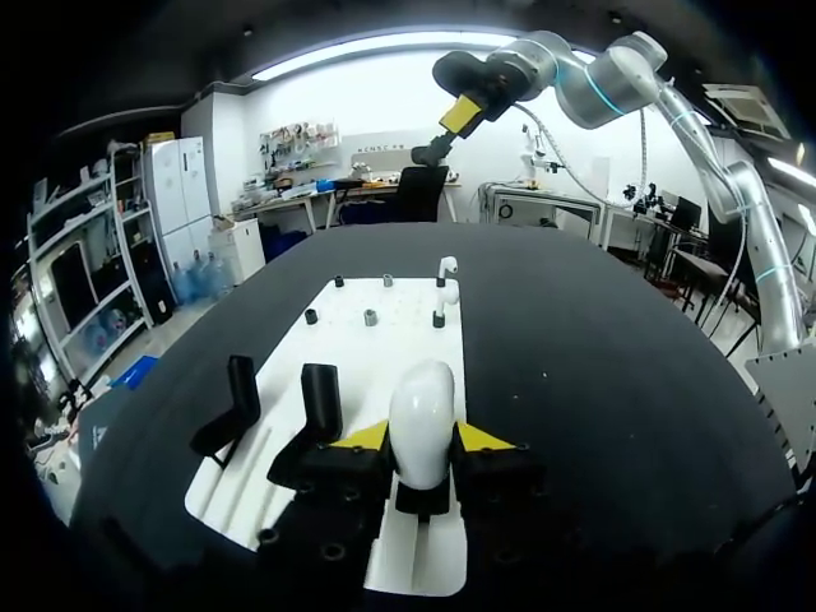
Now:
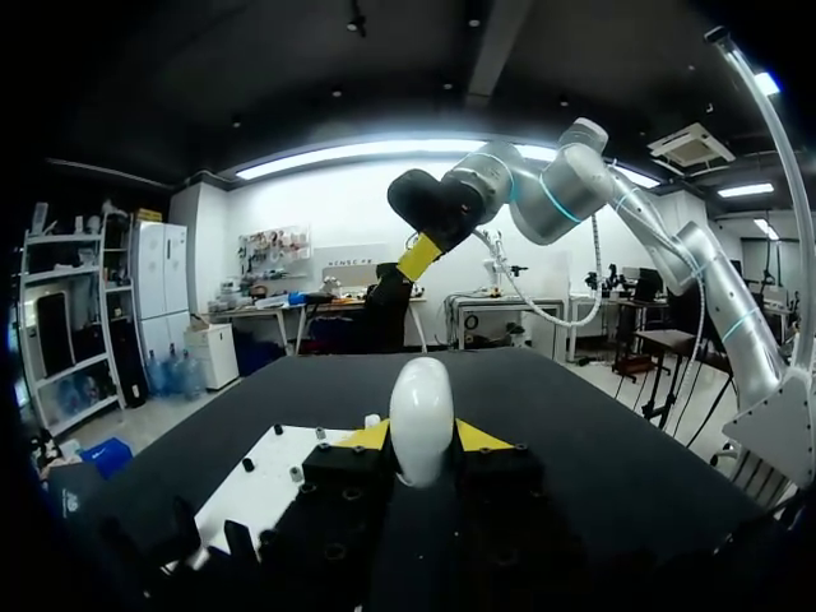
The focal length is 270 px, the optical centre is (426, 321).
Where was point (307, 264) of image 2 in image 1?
[335, 152]
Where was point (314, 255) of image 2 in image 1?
[342, 143]
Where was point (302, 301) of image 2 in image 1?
[331, 187]
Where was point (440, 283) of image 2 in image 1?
[475, 172]
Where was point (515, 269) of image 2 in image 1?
[554, 166]
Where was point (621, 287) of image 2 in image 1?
[658, 208]
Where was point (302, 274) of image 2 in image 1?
[330, 162]
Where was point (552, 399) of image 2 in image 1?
[606, 277]
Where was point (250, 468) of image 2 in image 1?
[313, 320]
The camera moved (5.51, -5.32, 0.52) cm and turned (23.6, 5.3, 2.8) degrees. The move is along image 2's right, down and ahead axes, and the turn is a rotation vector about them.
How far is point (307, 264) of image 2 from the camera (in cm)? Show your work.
In image 1: (335, 152)
Lens distortion: too large to triangulate
Depth by eye ≈ 299.0 cm
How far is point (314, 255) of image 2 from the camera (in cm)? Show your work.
In image 1: (342, 143)
Lens distortion: too large to triangulate
Depth by eye ≈ 298.2 cm
